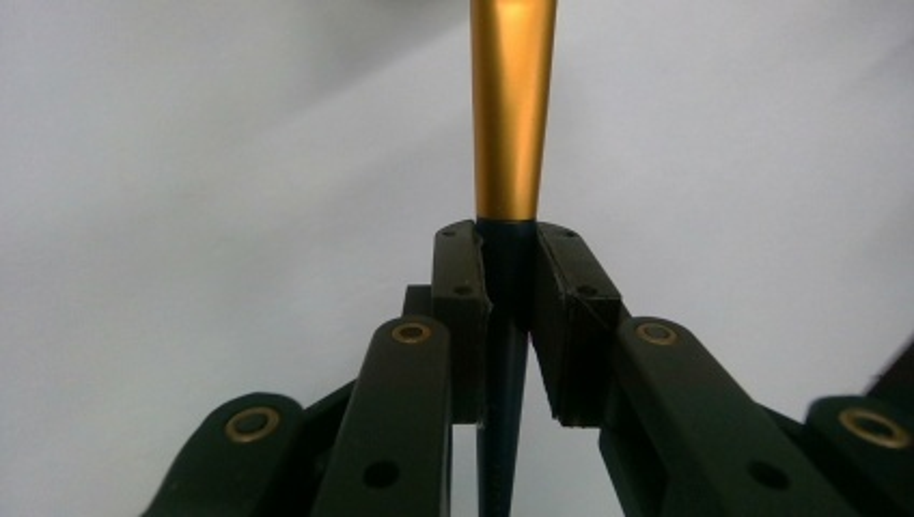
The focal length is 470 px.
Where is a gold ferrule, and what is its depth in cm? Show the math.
Position in the image: (511, 24)
Opposite edges: (475, 109), (546, 109)
Apparent span = 546 − 475 = 71 px
Physical span ≈ 1.2 cm
Depth = focal length × physical span ÷ apparent span = 470 × 1.2 ÷ 71 = 7.9 cm
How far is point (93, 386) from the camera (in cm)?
16.3
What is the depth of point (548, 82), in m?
0.08
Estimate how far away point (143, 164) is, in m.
0.17
